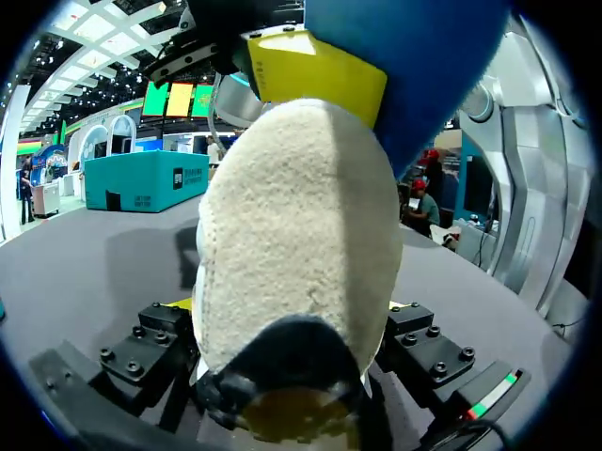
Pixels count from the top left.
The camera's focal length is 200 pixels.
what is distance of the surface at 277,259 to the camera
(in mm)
About 46 mm.
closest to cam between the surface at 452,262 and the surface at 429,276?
The surface at 429,276.
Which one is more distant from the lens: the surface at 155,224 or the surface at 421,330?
The surface at 155,224.
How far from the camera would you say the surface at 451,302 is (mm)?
About 153 mm.
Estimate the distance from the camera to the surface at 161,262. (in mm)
About 186 mm.
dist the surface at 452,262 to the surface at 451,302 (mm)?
About 145 mm.
